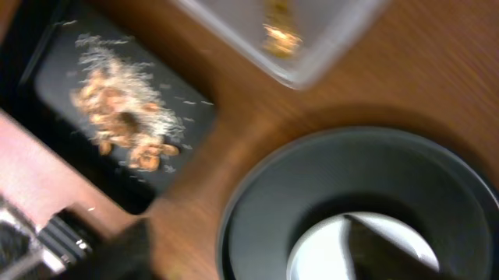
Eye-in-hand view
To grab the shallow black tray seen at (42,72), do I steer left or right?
Left!

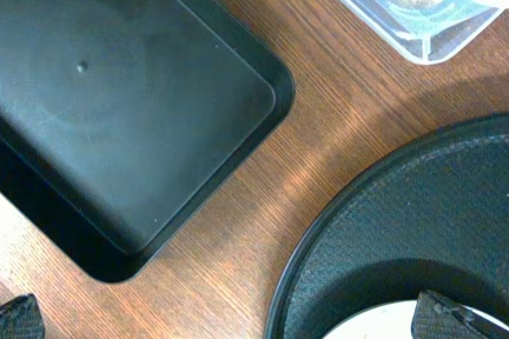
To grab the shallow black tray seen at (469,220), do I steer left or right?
Right!

